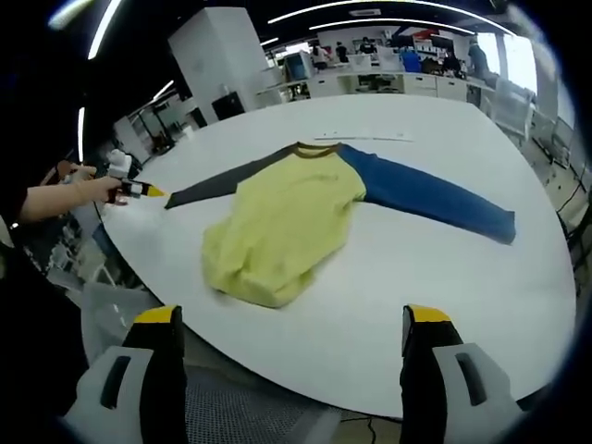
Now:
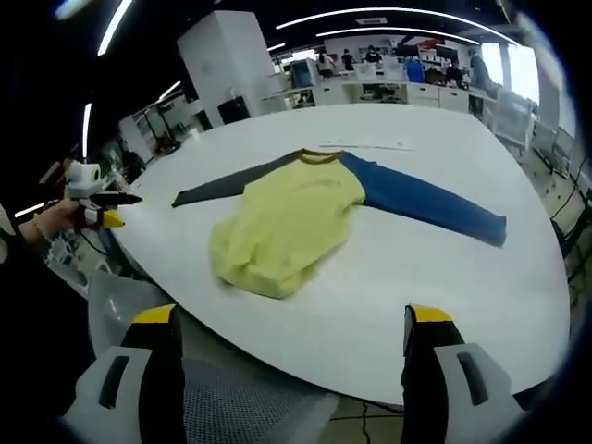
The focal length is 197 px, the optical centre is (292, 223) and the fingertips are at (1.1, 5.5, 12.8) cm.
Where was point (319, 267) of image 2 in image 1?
[318, 271]
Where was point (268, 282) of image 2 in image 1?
[262, 291]
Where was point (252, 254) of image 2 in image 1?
[246, 260]
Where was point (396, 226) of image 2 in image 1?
[398, 223]
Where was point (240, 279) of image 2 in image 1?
[234, 288]
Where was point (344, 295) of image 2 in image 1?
[345, 302]
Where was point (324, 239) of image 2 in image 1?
[322, 240]
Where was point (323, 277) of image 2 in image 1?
[321, 281]
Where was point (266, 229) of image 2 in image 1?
[260, 232]
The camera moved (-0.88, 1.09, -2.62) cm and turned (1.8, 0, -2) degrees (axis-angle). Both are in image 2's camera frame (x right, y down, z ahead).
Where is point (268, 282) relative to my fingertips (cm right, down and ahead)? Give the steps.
Match in image 1: (262, 291)
Lens distortion: small
With the camera's turn undone = (262, 291) rotated by (-1.8, 0, 2) degrees = (259, 297)
Shift in y = 297 − 282 = 15 px
Pixels from centre = 297 − 223 = 74 px
Depth = (focal length × move down − pixels from centre × move ahead) / shift = (197 × 1.09 − 74 × (-2.62)) / 15 = (214.73 − (-193.88)) / 15 = 408.61 / 15 = 27.2 cm
Right of the camera ≈ -3.4 cm
Down from the camera ≈ 8.6 cm
From the fingertips = (right, down, depth) − fingertips = (-3.4, 8.6, 27.2) − (1.1, 5.5, 12.8) = (-4.5, 3.1, 14.4) cm
Would closing now pinch that exact spot? no
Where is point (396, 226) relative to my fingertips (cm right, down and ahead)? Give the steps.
Match in image 1: (398, 223)
Lens distortion: small
With the camera's turn undone = (398, 223) rotated by (-1.8, 0, 2) degrees = (398, 233)
Shift in y = 233 − 226 = 7 px, too small to triangulate
Depth ≈ 29.8 cm
Right of the camera ≈ 17.5 cm
Down from the camera ≈ 0.5 cm
From the fingertips = (right, down, depth) − fingertips = (17.5, 0.5, 29.8) − (1.1, 5.5, 12.8) = (16.4, -5.0, 17.0) cm
Would closing now pinch that exact spot? no
